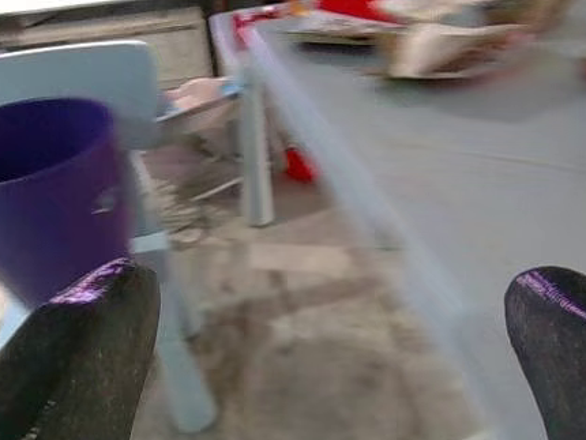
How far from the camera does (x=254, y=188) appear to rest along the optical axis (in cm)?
149.8

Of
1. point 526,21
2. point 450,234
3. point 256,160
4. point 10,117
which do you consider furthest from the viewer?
point 256,160

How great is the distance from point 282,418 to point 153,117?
0.61 meters

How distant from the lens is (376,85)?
0.44 metres

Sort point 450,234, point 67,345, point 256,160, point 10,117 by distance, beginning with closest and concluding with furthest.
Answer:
point 67,345
point 450,234
point 10,117
point 256,160

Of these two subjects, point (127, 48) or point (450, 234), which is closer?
point (450, 234)

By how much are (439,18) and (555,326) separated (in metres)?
0.39

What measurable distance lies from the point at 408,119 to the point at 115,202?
56.9cm

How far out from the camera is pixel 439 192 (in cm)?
30.8

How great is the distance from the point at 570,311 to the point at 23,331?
0.08 metres

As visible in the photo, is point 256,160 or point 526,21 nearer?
point 526,21

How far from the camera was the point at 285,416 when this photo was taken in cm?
104.5

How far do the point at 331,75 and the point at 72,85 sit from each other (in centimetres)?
64.7

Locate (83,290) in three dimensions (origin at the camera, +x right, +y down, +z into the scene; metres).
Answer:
(-0.030, 0.010, 0.079)

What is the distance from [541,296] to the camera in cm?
9.2

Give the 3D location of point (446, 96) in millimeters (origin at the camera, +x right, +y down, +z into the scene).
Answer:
(112, -91, 415)

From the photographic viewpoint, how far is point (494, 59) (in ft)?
1.37

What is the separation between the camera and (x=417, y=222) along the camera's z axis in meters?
0.29

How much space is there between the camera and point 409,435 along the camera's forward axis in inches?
39.25

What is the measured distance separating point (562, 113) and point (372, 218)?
0.16 m

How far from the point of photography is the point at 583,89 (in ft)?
1.35

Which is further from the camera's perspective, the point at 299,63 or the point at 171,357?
the point at 171,357

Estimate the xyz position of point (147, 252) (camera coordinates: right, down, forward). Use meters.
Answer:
(-0.270, 0.060, 1.024)
